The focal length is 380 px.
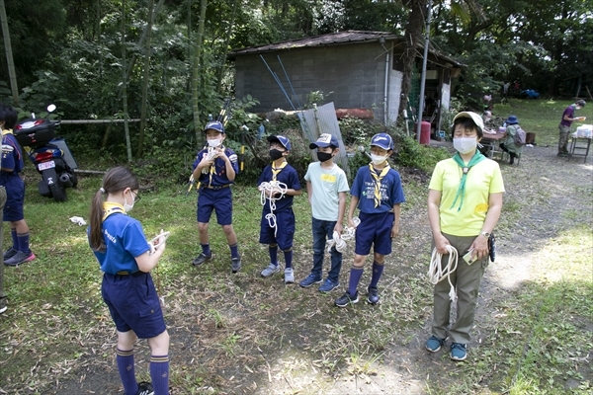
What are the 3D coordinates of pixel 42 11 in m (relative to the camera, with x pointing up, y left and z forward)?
(4.18, 5.71, 8.59)

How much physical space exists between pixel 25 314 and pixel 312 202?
2.76 m

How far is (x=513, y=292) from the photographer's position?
405 centimetres

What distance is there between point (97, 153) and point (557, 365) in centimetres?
907

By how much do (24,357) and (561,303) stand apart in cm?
474

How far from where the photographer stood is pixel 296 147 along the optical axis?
752cm

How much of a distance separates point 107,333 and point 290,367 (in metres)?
1.57

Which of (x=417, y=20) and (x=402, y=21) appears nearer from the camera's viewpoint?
(x=417, y=20)

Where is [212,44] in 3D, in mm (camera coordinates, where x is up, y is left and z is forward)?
(5441, 2976, 13656)

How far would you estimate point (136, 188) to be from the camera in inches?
90.5

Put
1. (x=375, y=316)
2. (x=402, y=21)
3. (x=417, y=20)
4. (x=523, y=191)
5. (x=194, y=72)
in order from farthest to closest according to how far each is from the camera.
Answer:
(x=402, y=21) → (x=417, y=20) → (x=523, y=191) → (x=194, y=72) → (x=375, y=316)

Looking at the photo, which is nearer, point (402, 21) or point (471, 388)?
point (471, 388)

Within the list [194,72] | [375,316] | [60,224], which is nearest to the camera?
[375,316]

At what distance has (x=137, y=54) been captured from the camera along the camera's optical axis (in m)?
8.09

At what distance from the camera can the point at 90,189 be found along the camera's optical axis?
23.4ft

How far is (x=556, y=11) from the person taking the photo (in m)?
23.5

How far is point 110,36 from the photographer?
368 inches

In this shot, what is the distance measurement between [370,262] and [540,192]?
5503 mm

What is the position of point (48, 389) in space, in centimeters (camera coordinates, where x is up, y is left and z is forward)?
(-130, 167, 258)

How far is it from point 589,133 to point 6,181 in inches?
522

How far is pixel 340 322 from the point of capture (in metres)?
3.43

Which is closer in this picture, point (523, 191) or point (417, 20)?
point (523, 191)

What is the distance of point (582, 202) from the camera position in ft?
24.3
